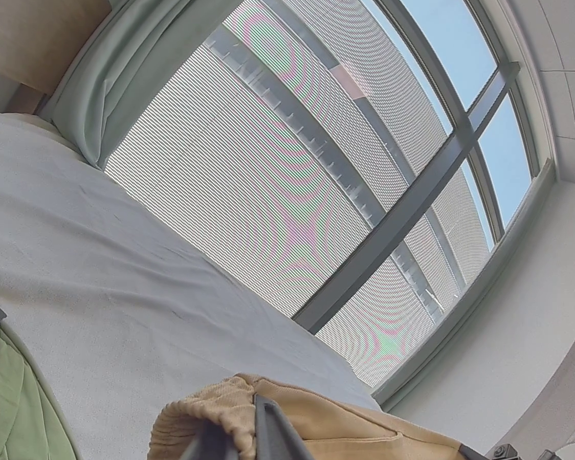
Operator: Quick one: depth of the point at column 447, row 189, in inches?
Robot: Roughly 62.1 in
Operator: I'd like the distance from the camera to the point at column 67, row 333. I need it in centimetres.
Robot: Roughly 20.5 cm
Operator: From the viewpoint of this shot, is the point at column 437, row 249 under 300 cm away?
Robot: Yes
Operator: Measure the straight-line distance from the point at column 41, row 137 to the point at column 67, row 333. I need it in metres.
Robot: Roughly 0.676 m
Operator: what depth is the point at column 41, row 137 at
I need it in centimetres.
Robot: Roughly 53.3 cm
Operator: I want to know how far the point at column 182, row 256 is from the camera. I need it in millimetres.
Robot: Roughly 785 mm
